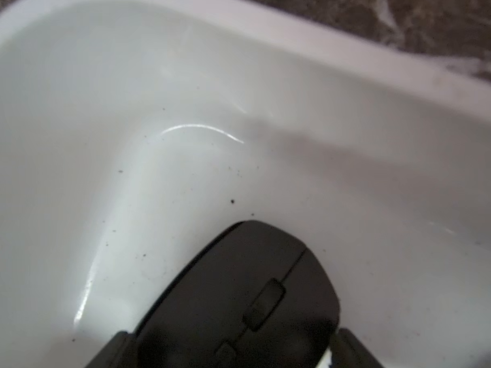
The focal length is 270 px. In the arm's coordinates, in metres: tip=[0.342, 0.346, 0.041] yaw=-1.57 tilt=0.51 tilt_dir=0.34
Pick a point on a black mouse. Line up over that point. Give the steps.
Black mouse: pixel (243, 305)
Where the gripper would land: (230, 346)
Error right in the picture: about 0.005 m
Error up in the picture: about 0.015 m
Picture right, in the arm's axes = (cos(yaw), sin(yaw)) = (cos(-1.57), sin(-1.57)) = (0.001, -1.000)
Picture up, in the arm's axes = (-sin(yaw), cos(yaw)) = (1.000, 0.001)
Move = error right * picture right + error up * picture up = 0.005 * (0.001, -1.000) + 0.015 * (1.000, 0.001) = (0.015, -0.005) m
Goal = tip + move = (0.342, 0.346) + (0.015, -0.005) = (0.357, 0.341) m
Length of the move = sqrt(0.015^2 + (-0.005)^2) = 0.016 m
Lined up already (within 0.02 m)? 0.016 < 0.02, so yes
